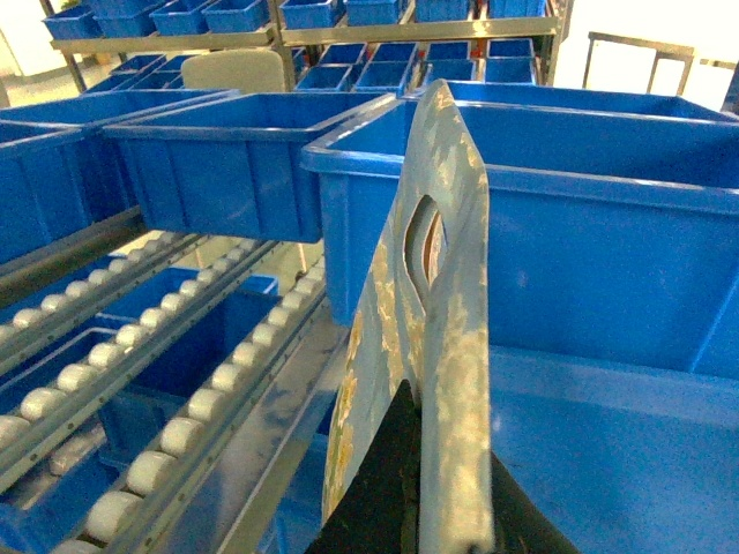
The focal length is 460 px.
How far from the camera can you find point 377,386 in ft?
0.412

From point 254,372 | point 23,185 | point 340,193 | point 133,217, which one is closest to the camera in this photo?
point 340,193

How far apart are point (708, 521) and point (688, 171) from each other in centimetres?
48.3

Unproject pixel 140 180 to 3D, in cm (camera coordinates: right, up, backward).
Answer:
(-36.4, 16.4, -71.0)

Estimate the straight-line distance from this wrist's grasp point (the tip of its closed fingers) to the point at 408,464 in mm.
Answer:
31

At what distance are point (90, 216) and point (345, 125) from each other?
19.89 inches

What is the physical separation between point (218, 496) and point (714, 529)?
1.010 ft

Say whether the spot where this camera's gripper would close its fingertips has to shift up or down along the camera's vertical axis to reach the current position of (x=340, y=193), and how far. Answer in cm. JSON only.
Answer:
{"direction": "up", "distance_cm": 9.9}

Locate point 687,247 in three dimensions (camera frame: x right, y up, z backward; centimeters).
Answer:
(22.6, 2.9, -33.5)

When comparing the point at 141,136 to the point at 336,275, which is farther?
the point at 141,136

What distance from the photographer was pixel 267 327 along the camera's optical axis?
1.662ft

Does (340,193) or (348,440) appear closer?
(348,440)

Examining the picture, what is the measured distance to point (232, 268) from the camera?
676mm

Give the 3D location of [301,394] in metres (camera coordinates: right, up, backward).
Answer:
(-0.060, -0.085, -0.368)

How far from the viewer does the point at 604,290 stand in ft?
1.207

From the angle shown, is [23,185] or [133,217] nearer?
[23,185]

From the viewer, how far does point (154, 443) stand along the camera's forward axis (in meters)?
0.373

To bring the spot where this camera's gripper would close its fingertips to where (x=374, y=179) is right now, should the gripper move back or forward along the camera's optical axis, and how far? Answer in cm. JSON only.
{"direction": "forward", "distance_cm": 26.4}

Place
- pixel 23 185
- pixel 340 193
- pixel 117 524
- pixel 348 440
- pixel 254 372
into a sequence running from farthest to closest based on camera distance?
1. pixel 23 185
2. pixel 254 372
3. pixel 340 193
4. pixel 117 524
5. pixel 348 440

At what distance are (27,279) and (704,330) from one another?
0.779 m

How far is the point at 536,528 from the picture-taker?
6.3 cm

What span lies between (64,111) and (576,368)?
3.387 feet

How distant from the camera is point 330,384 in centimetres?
39.3

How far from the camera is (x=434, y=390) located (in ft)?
0.235

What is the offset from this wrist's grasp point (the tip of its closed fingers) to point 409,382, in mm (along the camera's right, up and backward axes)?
(-3, 5, 13)

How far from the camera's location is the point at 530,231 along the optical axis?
35.6 cm
